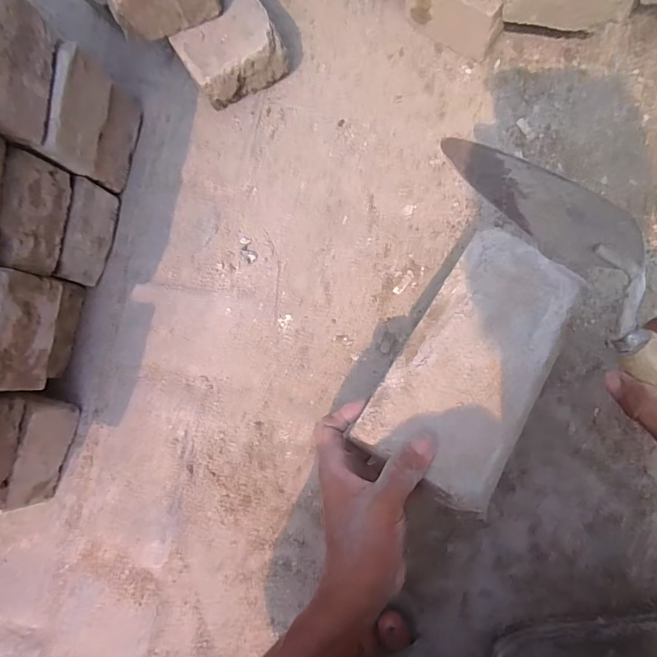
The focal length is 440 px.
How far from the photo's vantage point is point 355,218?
0.501 meters

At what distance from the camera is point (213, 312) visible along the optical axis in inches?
19.74

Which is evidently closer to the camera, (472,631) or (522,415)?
(522,415)

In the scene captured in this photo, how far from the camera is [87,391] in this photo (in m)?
0.504

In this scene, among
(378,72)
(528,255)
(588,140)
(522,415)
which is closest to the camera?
(522,415)

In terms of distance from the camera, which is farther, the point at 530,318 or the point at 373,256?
the point at 373,256

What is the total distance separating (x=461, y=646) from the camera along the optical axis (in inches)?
16.57

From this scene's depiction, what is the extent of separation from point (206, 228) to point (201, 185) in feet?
0.163

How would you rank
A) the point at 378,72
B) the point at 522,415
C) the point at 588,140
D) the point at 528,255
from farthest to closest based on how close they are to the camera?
the point at 378,72
the point at 588,140
the point at 528,255
the point at 522,415

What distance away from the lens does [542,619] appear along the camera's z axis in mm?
409

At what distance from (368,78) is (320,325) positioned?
297mm

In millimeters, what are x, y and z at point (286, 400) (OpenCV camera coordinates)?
(-45, 80, 487)

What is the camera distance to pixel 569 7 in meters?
0.399

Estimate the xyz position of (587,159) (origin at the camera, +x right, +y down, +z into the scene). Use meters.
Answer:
(0.292, -0.190, 0.467)

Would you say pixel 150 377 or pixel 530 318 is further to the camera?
pixel 150 377

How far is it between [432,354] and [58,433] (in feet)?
1.304

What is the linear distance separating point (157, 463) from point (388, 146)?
44.0cm

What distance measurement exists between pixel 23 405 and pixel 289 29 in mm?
495

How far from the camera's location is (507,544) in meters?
0.426

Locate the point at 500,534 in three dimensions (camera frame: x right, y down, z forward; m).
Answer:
(0.180, 0.214, 0.429)

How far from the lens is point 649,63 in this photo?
0.464 m

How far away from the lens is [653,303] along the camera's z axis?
0.440 meters

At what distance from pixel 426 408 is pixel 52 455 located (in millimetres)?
399
